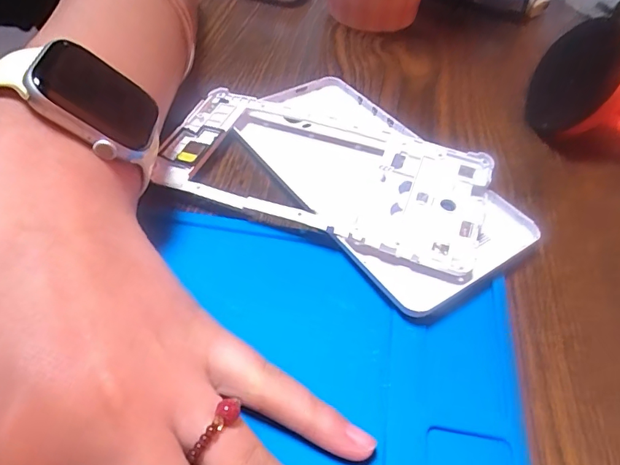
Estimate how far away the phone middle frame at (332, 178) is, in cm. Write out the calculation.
Opposite edges: (162, 143), (483, 222)
Actual size ≈ 14.7 cm
Size in the image = √((483 − 162)² + (222 − 143)²) = 331 px
Focal length ≈ 450 px
Distance = focal length × actual size / size in the image = 450 × 14.7 / 331 = 20.0 cm
